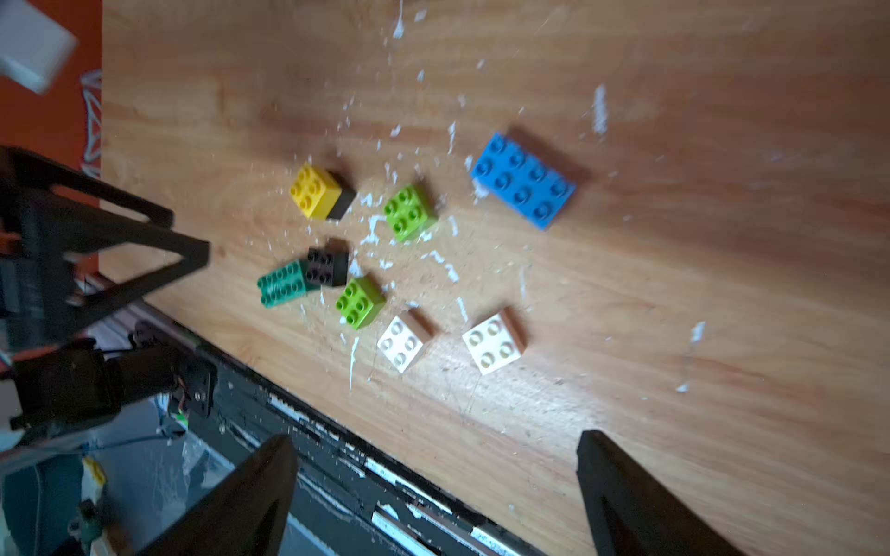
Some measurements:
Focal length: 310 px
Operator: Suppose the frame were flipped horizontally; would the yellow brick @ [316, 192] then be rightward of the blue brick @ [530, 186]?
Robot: yes
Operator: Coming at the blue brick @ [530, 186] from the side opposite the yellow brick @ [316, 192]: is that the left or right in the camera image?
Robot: right
